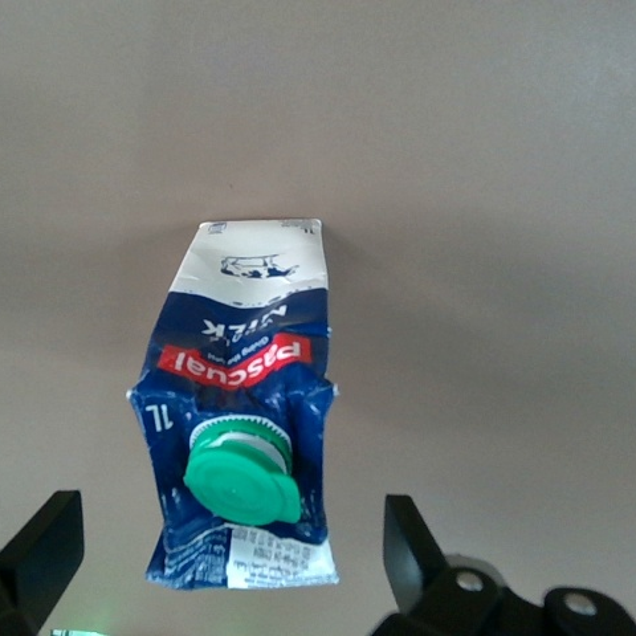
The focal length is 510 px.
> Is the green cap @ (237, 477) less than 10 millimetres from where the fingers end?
nope
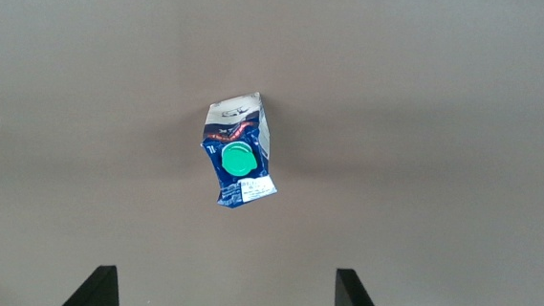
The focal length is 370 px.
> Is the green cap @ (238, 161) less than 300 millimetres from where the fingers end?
yep
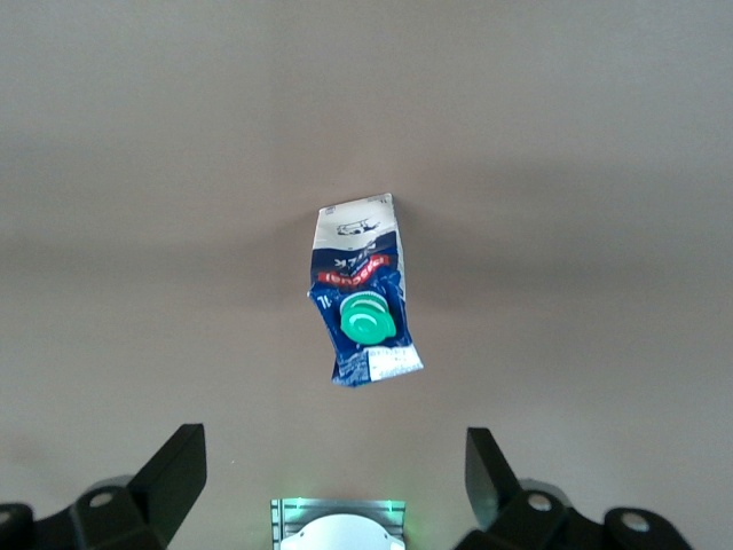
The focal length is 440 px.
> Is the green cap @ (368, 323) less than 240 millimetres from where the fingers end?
yep
